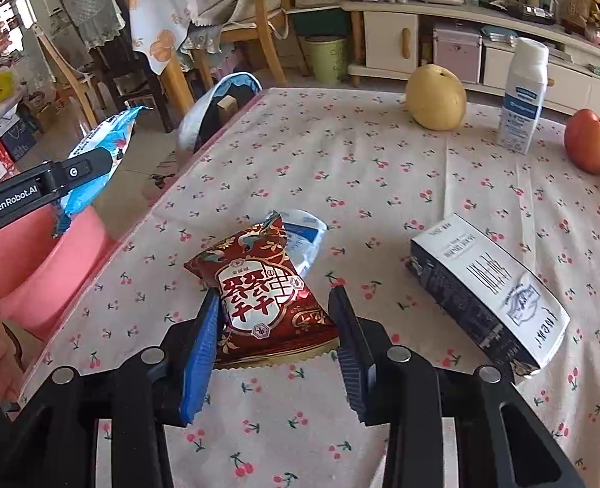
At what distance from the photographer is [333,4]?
1.133 metres

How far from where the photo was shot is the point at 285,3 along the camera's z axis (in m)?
1.242

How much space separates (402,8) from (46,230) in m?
1.404

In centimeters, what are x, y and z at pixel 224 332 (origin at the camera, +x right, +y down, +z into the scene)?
(-2.6, 3.2, 10.6)

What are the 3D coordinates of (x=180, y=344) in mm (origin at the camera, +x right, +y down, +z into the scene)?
(-34, 30, 84)

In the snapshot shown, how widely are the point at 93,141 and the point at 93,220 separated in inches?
7.39

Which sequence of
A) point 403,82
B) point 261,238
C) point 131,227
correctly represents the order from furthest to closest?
point 403,82 → point 131,227 → point 261,238

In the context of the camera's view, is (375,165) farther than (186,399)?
Yes

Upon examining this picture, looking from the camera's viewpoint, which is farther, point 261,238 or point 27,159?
point 27,159

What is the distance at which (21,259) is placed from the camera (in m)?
0.328

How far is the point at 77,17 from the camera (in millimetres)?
871

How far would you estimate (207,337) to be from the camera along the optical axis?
91 mm

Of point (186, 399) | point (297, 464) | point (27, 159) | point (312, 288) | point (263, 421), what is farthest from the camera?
point (27, 159)

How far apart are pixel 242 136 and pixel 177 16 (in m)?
1.089

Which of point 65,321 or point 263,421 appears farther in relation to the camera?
point 65,321

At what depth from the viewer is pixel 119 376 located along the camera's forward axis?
0.065 meters

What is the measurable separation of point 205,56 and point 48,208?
4.271 feet

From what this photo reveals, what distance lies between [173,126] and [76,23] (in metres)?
0.788

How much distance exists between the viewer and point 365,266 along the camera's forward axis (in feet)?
0.807

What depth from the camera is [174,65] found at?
45.70 inches

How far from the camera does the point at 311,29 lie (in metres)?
1.298

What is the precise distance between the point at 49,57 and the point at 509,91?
195.0 cm

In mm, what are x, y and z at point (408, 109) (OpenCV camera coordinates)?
(140, -166, 352)
